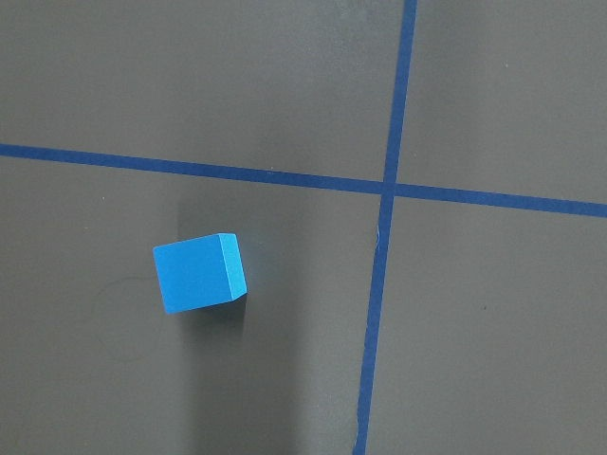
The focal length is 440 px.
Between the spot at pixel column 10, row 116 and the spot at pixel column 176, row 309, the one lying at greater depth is the spot at pixel column 10, row 116.
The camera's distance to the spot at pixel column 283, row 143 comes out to 35.1 cm.
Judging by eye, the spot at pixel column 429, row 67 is 34.1 cm from the camera.
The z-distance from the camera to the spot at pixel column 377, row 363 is 34.9 cm.
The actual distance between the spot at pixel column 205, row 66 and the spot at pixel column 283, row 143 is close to 8.9 cm.
